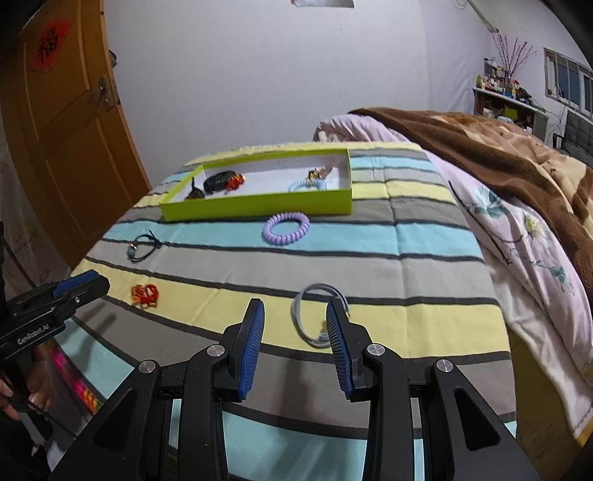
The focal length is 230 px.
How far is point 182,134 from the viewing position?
1156 mm

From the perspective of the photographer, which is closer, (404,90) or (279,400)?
(279,400)

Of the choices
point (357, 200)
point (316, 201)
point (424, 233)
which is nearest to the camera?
point (424, 233)

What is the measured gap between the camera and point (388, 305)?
16.7 cm

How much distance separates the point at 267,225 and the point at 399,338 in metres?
0.181

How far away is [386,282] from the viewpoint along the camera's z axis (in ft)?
0.604

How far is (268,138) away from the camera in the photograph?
1.319 m

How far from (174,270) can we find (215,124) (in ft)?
4.039

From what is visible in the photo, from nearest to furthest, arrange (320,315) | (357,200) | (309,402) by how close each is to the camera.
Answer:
(309,402), (320,315), (357,200)

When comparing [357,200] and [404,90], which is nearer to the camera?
[357,200]

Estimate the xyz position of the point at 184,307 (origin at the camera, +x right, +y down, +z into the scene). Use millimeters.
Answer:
(-104, 61, 193)

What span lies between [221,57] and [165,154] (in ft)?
2.213

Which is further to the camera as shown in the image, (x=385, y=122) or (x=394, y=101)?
(x=394, y=101)

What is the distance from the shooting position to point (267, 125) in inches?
49.95

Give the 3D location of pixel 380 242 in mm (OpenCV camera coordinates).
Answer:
(83, 2, 222)

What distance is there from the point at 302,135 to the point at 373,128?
2.833 ft

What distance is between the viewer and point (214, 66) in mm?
966

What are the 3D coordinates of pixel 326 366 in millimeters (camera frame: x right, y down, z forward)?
(20, 83, 138)

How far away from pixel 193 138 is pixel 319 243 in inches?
51.20

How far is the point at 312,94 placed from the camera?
3.963ft

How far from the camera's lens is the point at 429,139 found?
1.767 feet

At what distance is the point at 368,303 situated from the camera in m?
0.172

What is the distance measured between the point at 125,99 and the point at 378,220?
1502mm
